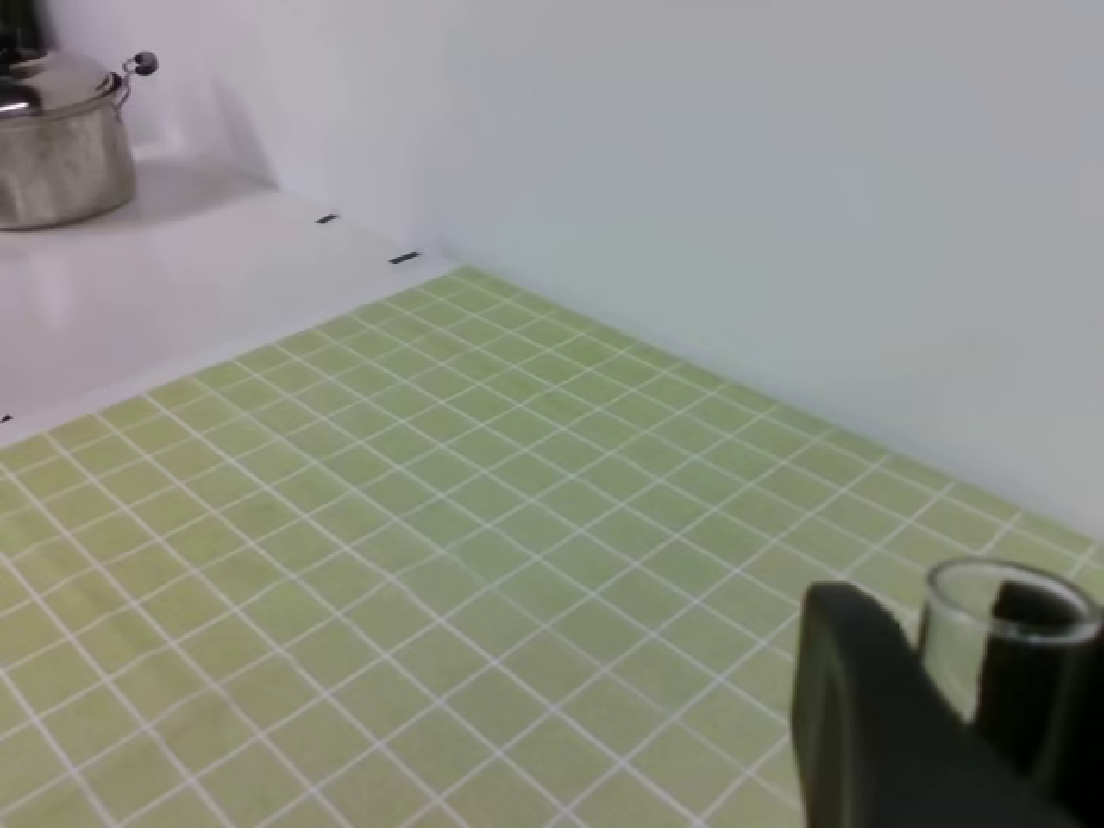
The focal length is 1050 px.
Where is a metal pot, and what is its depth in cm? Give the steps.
Position in the image: (66, 163)
Opposite edges: (79, 57), (79, 219)
Apparent size = 219 - 57 = 162 px
True size ≈ 18.6 cm
Distance = focal length × true size / apparent size = 1050 × 18.6 / 162 = 120.6 cm
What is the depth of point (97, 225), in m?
1.14
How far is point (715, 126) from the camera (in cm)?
74.8
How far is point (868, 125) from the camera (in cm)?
66.3
